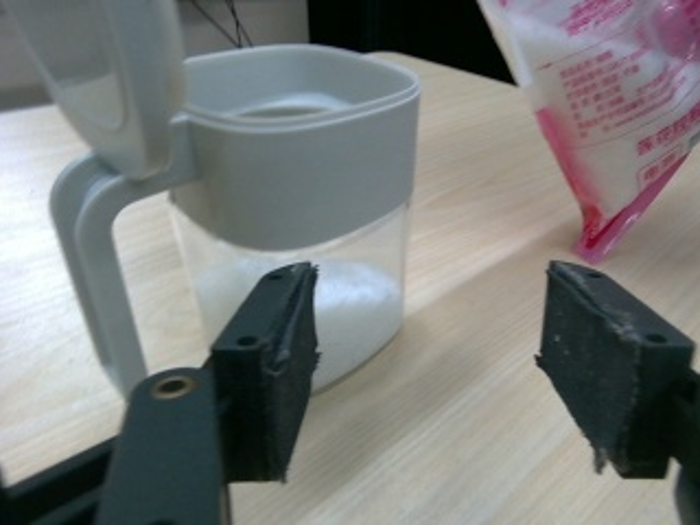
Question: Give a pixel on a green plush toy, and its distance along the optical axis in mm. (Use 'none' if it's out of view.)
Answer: none

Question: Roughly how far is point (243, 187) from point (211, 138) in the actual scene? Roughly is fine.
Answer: ~14 mm

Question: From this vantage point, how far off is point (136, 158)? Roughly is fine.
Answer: ~107 mm

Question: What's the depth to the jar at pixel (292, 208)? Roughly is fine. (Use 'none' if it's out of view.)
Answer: ~128 mm

